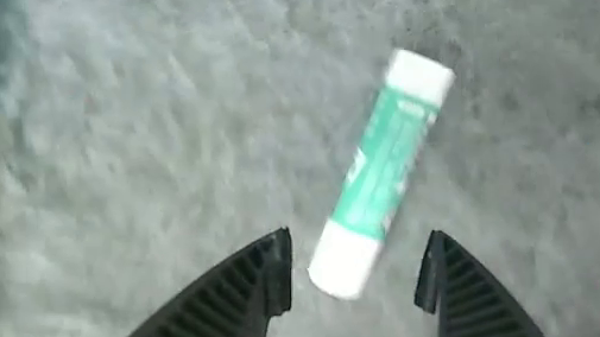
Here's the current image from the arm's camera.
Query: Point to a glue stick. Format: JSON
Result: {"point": [381, 170]}
